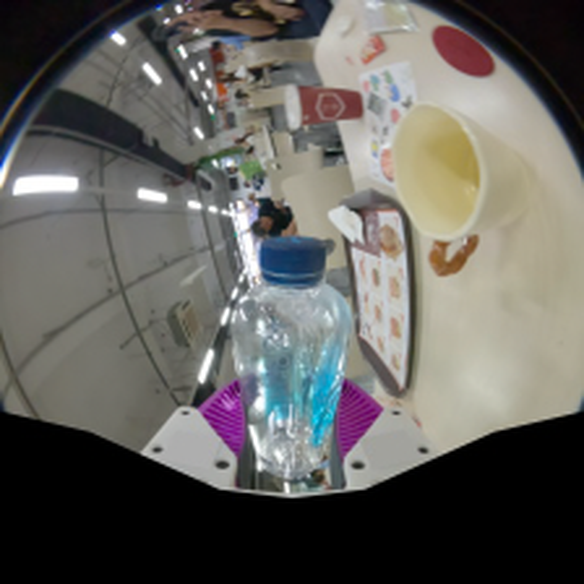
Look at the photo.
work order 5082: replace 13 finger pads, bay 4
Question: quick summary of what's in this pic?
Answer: A gripper with purple fingers holds a clear bottle next to a pale table with cups and a printed tray on it, in a large indoor space with people in the background.

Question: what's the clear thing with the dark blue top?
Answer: a plastic bottle

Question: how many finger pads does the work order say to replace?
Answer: It says to replace 13 finger pads.

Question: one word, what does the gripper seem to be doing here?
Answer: holding

Question: Let me know whether the pale yellow cup at column 441, row 168 is farther from the camera than 0.07 meters.
Answer: Yep

Question: If I'm looking through this camera, how far away is the spot at column 324, row 105 in meters?
Answer: 0.27 meters

